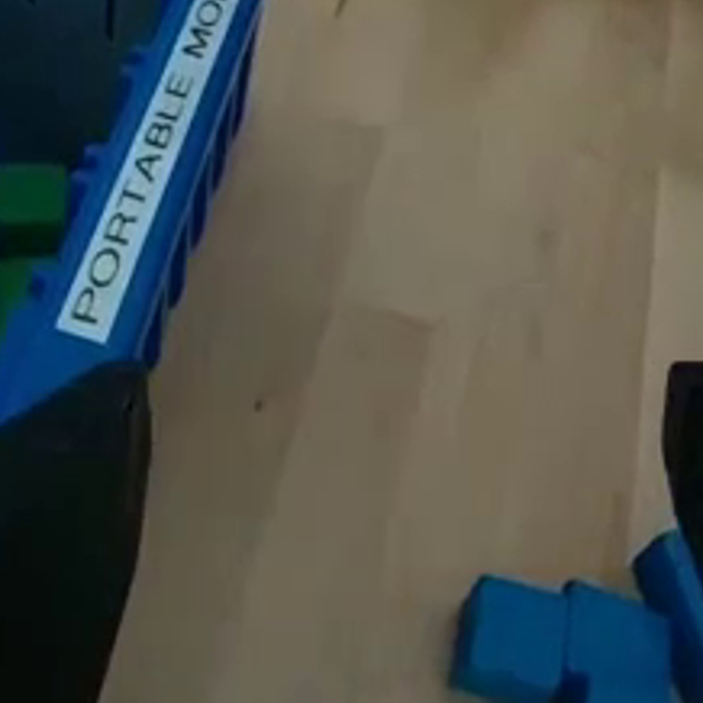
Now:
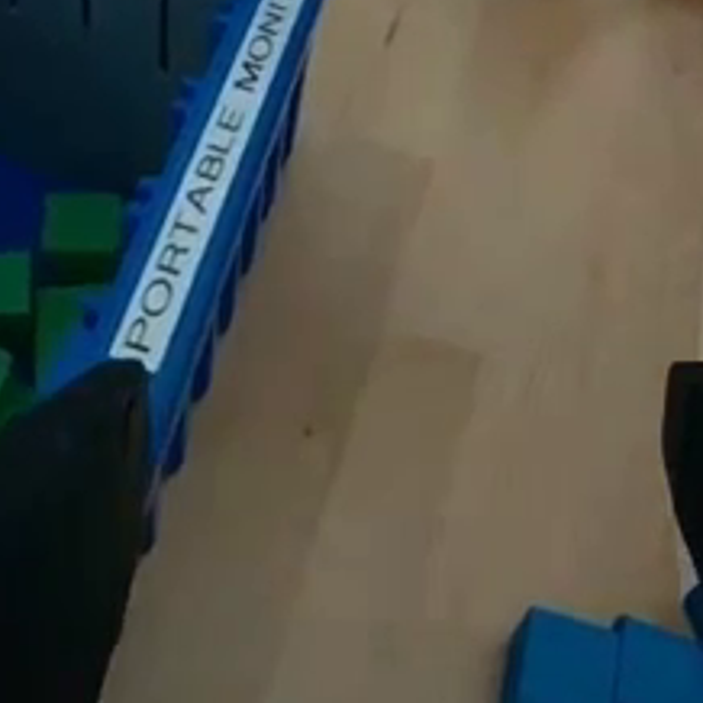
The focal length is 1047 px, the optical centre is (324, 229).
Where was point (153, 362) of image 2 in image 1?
[102, 335]
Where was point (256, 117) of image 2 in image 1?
[205, 84]
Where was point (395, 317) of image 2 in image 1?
[346, 288]
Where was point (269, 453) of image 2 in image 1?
[221, 425]
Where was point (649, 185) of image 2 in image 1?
[598, 155]
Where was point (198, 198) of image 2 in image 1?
[146, 166]
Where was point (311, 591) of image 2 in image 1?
[264, 562]
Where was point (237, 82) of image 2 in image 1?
[185, 48]
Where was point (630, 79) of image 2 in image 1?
[579, 49]
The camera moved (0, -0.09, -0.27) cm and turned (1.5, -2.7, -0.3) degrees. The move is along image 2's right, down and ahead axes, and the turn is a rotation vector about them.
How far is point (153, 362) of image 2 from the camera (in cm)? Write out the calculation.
Match in image 1: (102, 335)
Lens distortion: small
Without the rotation = (102, 335) rotated by (-1.5, 2.7, 0.3) degrees = (152, 361)
Shift in x = 152 - 153 = -1 px, too small to triangulate
Depth ~ 19.0 cm
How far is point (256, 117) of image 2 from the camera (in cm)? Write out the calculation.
Match in image 1: (205, 84)
Lens distortion: small
Without the rotation = (205, 84) rotated by (-1.5, 2.7, 0.3) degrees = (256, 112)
Shift in y = 112 - 117 = -5 px, too small to triangulate
Depth ~ 22.8 cm
